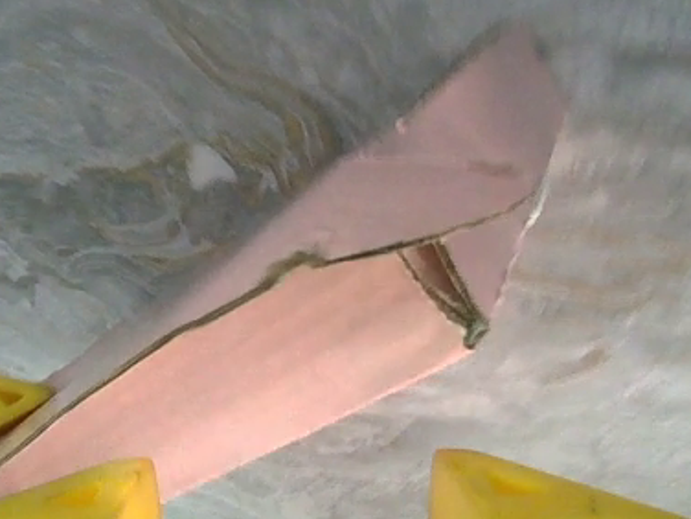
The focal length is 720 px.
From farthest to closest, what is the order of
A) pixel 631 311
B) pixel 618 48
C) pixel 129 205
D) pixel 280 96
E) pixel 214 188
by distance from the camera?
pixel 129 205 → pixel 214 188 → pixel 280 96 → pixel 631 311 → pixel 618 48

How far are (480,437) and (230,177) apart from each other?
131 millimetres

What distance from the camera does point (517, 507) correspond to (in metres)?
0.078

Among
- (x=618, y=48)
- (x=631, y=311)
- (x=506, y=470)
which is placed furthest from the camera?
(x=631, y=311)

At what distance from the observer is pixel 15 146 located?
31.1cm

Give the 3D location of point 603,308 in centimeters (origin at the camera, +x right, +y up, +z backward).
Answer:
(7.9, -1.5, -23.0)

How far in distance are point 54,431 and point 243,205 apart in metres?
0.133

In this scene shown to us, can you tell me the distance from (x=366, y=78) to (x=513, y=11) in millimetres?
51

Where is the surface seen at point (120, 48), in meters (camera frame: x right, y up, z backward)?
(-0.088, 0.082, -0.270)

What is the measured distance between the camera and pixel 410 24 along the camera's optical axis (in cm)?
22.3

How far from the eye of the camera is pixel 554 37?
208mm

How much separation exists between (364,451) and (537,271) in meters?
0.104

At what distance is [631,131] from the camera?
20.9 centimetres

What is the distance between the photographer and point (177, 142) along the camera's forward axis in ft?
0.899

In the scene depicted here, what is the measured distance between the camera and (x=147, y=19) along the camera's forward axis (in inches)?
10.25

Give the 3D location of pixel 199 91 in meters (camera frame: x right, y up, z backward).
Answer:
(-0.055, 0.063, -0.262)

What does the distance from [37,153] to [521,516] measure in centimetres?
28.8

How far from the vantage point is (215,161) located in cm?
27.0

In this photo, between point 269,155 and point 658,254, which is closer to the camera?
point 658,254

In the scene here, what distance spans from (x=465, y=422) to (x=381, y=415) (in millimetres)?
33

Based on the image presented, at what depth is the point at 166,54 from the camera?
26.2cm

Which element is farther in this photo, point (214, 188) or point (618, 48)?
point (214, 188)

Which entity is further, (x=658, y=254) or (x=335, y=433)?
(x=335, y=433)
